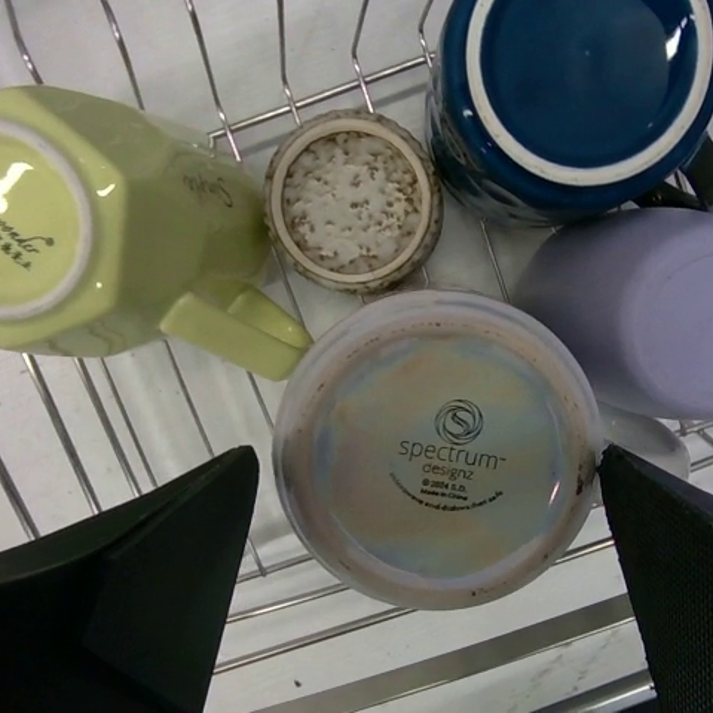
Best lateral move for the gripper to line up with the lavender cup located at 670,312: right.
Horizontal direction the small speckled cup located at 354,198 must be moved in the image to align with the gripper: right.
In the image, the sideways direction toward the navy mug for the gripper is right.
